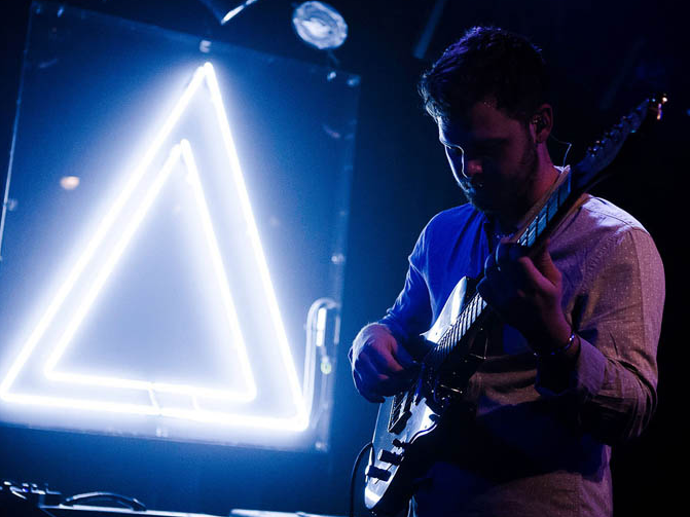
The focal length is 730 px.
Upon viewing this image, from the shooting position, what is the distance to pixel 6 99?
11.3 ft

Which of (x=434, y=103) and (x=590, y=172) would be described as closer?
(x=590, y=172)

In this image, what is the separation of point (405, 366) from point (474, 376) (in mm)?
388

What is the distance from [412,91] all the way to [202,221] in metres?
1.40

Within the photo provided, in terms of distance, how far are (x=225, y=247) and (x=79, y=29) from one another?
1.29 metres

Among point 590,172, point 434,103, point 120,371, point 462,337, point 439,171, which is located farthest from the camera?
point 439,171

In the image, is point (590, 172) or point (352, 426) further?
point (352, 426)

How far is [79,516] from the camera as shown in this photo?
2.47 meters

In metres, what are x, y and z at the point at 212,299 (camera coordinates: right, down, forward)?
(-0.66, 0.20, 3.60)

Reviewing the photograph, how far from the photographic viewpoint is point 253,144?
151 inches

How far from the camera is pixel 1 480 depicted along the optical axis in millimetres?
3170

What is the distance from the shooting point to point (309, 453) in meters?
3.60

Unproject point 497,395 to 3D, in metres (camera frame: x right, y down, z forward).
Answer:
(0.35, 0.31, 1.67)

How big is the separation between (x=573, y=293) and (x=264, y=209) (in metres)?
2.38

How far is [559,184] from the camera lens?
1490mm

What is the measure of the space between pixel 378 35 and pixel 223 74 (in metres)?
0.90

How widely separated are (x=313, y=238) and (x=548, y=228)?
8.21 ft

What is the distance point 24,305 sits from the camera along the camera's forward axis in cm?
335

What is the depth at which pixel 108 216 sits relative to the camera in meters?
3.47

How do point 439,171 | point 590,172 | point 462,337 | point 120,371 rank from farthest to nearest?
point 439,171 > point 120,371 > point 462,337 > point 590,172

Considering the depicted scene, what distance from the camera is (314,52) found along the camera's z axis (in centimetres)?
401

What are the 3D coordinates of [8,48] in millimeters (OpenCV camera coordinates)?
(-1607, -1003, 3482)

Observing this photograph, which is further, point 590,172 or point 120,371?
point 120,371
